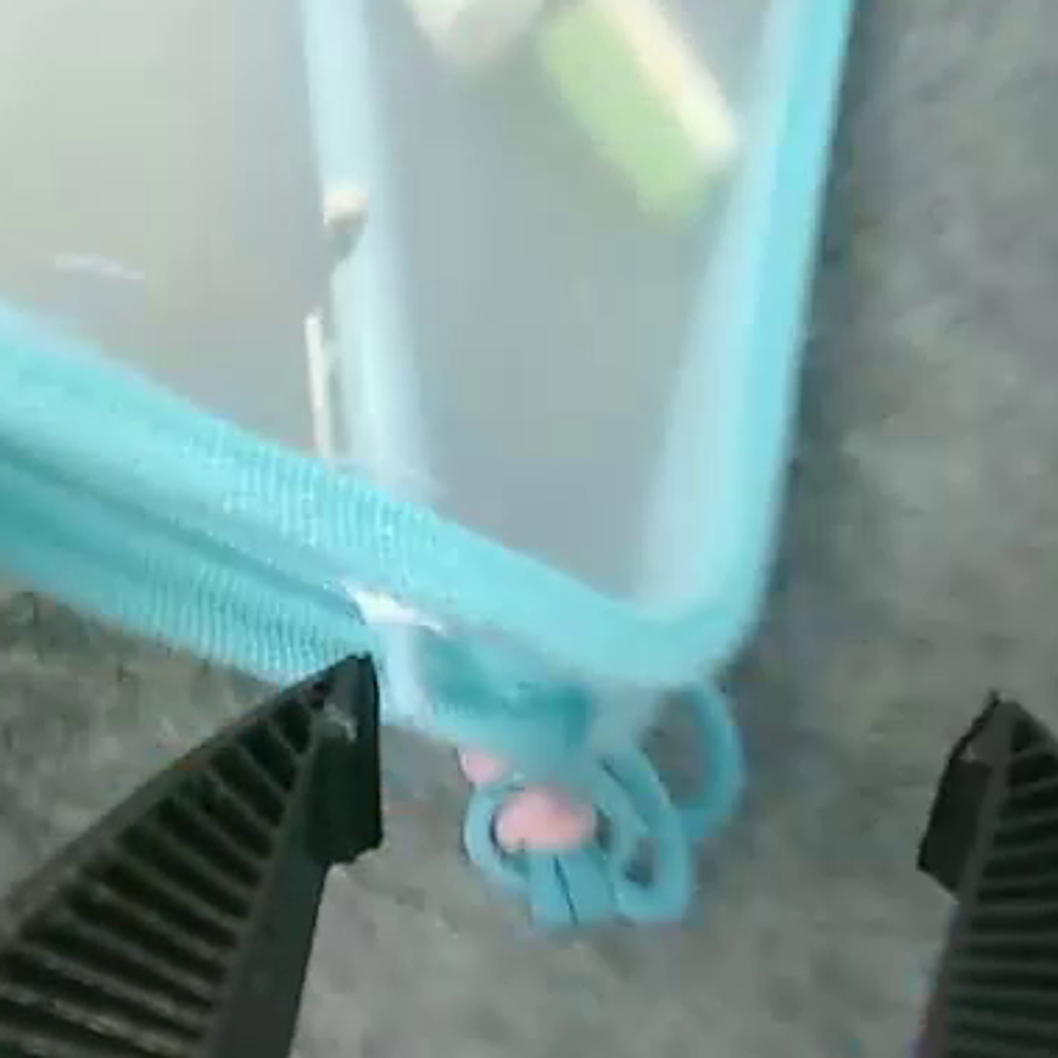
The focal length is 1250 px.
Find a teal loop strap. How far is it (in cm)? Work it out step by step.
Pixel: (635, 872)
Edge pixels: (503, 889), (743, 777)
Apparent size = √((743 − 503)² + (889 − 777)²) = 265 px
Real size ≈ 4.8 cm
Depth = focal length × real size ÷ apparent size = 1250 × 4.8 ÷ 265 = 22.6 cm
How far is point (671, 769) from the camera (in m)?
0.23
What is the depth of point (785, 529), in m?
0.23
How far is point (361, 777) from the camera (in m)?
0.12
